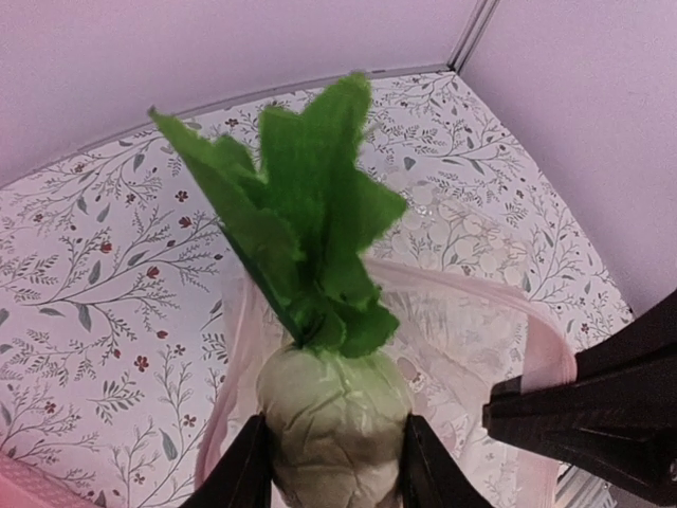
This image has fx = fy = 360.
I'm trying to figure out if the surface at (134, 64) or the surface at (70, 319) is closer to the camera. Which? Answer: surface at (70, 319)
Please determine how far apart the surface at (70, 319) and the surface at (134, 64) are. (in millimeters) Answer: 337
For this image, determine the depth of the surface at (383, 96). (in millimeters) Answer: 597
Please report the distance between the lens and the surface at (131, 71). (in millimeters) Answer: 397
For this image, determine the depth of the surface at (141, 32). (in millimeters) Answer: 357
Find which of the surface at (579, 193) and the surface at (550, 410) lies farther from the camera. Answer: surface at (579, 193)
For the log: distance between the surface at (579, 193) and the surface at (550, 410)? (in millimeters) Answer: 678
